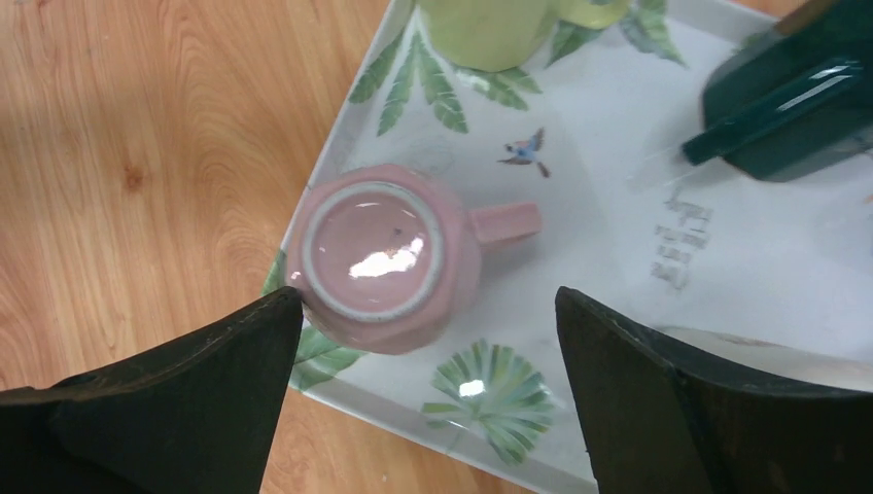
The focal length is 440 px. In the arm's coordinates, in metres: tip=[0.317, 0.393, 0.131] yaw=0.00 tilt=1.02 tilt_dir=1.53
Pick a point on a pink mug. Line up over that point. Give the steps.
Pink mug: pixel (389, 242)
Where the gripper would land: (414, 297)
Error right in the image ≈ -0.009 m
Error up in the image ≈ 0.018 m
Image right, in the arm's axes = (cos(yaw), sin(yaw)) = (cos(0.00), sin(0.00)) = (1.000, 0.000)
Image up, in the arm's axes = (-sin(yaw), cos(yaw)) = (0.000, 1.000)
Move = error right · image right + error up · image up = -0.009 · (1.000, 0.000) + 0.018 · (0.000, 1.000) = (-0.009, 0.018) m
New position = tip + move = (0.317, 0.393) + (-0.009, 0.018) = (0.308, 0.411) m
Length of the move = √((-0.009)² + 0.018²) = 0.02012 m
Lined up before moving (within 0.02 m)? 0.02012 ≥ 0.02, so no
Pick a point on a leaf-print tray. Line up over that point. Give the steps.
Leaf-print tray: pixel (470, 395)
Where the gripper would land: (414, 297)
Error right in the image ≈ 0.032 m
Error up in the image ≈ -0.052 m
Image right, in the arm's axes = (cos(yaw), sin(yaw)) = (cos(0.00), sin(0.00)) = (1.000, 0.000)
Image up, in the arm's axes = (-sin(yaw), cos(yaw)) = (0.000, 1.000)
Move = error right · image right + error up · image up = 0.032 · (1.000, 0.000) + (-0.052) · (0.000, 1.000) = (0.032, -0.052) m
New position = tip + move = (0.317, 0.393) + (0.032, -0.052) = (0.349, 0.341) m
Length of the move = √(0.032² + (-0.052)²) = 0.061 m
Lined up before moving (within 0.02 m)? 0.061 ≥ 0.02, so no
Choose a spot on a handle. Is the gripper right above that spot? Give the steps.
Handle: pixel (798, 97)
Where the gripper would land: (414, 297)
Error right in the image ≈ 0.170 m
Error up in the image ≈ 0.088 m
Image right, in the arm's axes = (cos(yaw), sin(yaw)) = (cos(0.00), sin(0.00)) = (1.000, 0.000)
Image up, in the arm's axes = (-sin(yaw), cos(yaw)) = (0.000, 1.000)
Move = error right · image right + error up · image up = 0.170 · (1.000, 0.000) + 0.088 · (0.000, 1.000) = (0.170, 0.088) m
New position = tip + move = (0.317, 0.393) + (0.170, 0.088) = (0.487, 0.481) m
Length of the move = √(0.170² + 0.088²) = 0.191 m
Lined up (within 0.02 m)? 0.191 ≥ 0.02, so no
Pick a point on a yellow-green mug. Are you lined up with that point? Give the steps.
Yellow-green mug: pixel (486, 33)
Where the gripper would land: (414, 297)
Error right in the image ≈ 0.039 m
Error up in the image ≈ 0.142 m
Image right, in the arm's axes = (cos(yaw), sin(yaw)) = (cos(0.00), sin(0.00)) = (1.000, 0.000)
Image up, in the arm's axes = (-sin(yaw), cos(yaw)) = (0.000, 1.000)
Move = error right · image right + error up · image up = 0.039 · (1.000, 0.000) + 0.142 · (0.000, 1.000) = (0.039, 0.142) m
New position = tip + move = (0.317, 0.393) + (0.039, 0.142) = (0.356, 0.535) m
Length of the move = √(0.039² + 0.142²) = 0.147 m
Lined up (within 0.02 m)? 0.147 ≥ 0.02, so no
